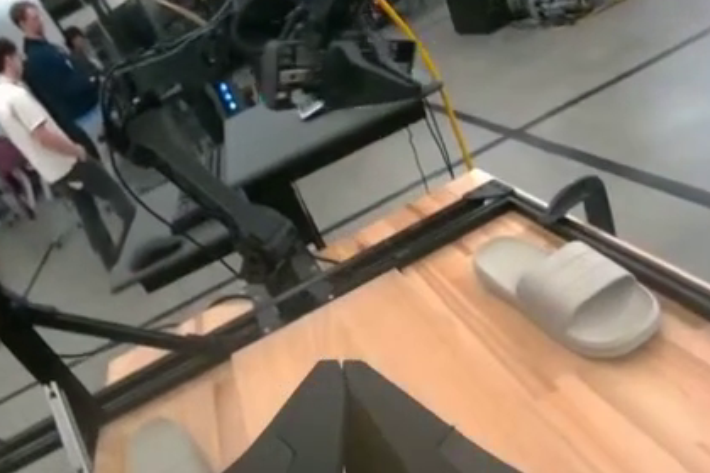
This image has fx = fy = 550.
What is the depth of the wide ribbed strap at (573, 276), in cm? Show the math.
True span ≈ 9.9 cm
Endpoints: (526, 315), (600, 255)
Apparent span = √((600 − 526)² + (315 − 255)²) = 95 px
Depth = focal length × true span / apparent span = 550 × 9.9 / 95 = 57.3 cm
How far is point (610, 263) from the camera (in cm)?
57.7
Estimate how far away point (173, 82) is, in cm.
64.7
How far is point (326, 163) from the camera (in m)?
1.058
